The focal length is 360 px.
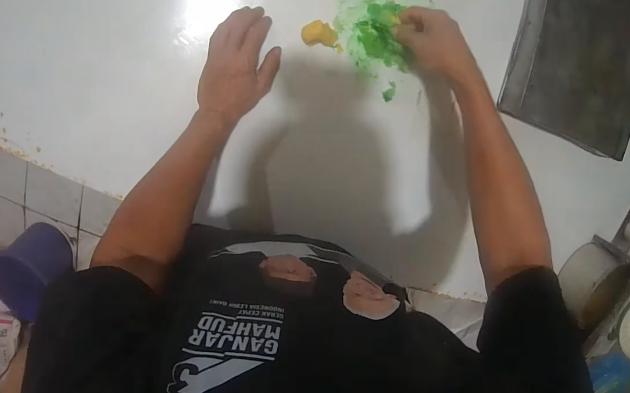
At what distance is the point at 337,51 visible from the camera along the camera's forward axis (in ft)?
1.644

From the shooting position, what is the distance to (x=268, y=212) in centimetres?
59.9

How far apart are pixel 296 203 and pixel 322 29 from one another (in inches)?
11.23

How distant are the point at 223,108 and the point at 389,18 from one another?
260 millimetres

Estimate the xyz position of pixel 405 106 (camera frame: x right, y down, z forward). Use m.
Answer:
(0.148, -0.145, 0.556)

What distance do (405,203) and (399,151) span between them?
0.104 metres

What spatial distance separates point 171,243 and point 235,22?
0.968 ft

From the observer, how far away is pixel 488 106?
37.9 cm

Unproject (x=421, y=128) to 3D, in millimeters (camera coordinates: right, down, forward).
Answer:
(179, -114, 577)

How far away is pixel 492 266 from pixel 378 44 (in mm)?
357

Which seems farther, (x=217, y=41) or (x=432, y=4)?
(x=432, y=4)

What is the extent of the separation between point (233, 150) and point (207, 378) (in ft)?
1.293

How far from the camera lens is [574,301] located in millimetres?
710

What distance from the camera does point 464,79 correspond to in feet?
1.236

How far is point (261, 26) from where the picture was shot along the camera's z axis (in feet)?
1.468

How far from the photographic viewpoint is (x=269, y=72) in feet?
1.547

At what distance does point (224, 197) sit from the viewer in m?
0.564

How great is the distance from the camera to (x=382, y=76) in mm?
530

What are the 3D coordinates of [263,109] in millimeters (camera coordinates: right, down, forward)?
(-77, -130, 519)
